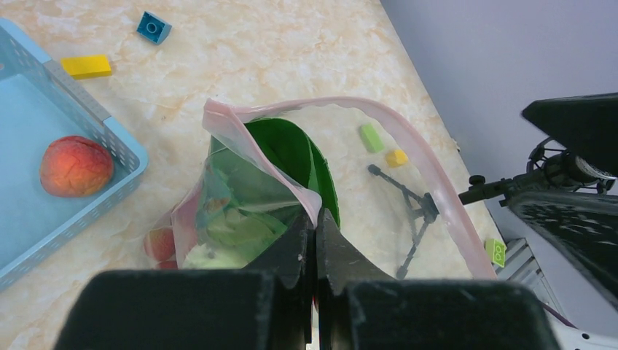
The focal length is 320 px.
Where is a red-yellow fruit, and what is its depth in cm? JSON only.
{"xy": [76, 171], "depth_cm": 31.5}
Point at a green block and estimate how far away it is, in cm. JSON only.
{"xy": [372, 141], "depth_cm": 57.1}
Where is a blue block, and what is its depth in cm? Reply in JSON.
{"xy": [153, 28], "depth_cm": 45.2}
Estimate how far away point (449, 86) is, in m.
0.739
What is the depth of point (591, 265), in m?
0.135
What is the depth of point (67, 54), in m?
0.404
